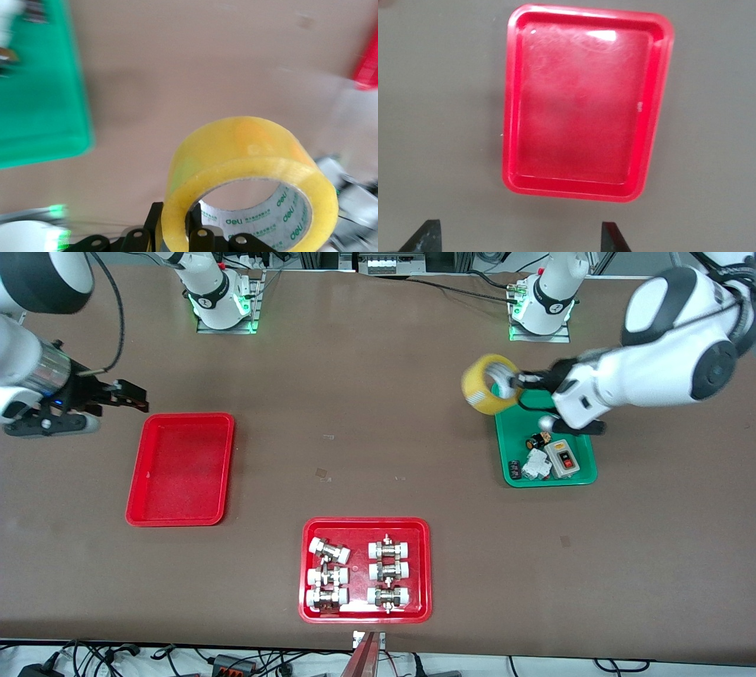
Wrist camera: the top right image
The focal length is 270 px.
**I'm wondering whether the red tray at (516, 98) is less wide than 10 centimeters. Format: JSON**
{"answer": false}

